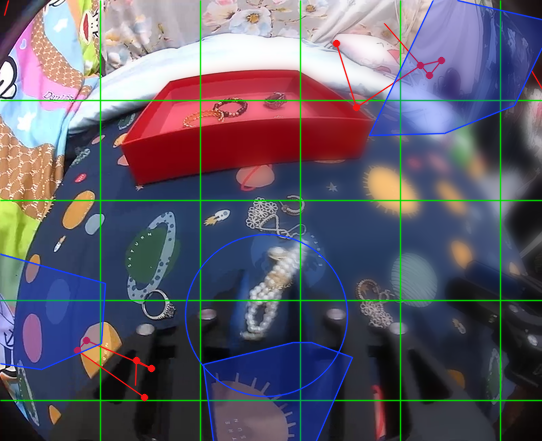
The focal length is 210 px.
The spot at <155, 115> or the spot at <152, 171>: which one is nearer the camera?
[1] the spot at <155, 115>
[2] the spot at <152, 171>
2
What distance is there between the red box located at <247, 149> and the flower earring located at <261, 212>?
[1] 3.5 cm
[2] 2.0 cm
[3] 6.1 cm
3
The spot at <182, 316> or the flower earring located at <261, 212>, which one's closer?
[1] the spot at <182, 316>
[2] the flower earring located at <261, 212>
1
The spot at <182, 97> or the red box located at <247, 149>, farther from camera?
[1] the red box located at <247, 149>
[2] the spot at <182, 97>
2
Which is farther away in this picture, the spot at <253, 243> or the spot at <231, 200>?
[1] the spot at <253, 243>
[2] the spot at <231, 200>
2
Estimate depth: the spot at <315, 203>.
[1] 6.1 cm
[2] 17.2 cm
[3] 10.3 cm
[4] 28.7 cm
2
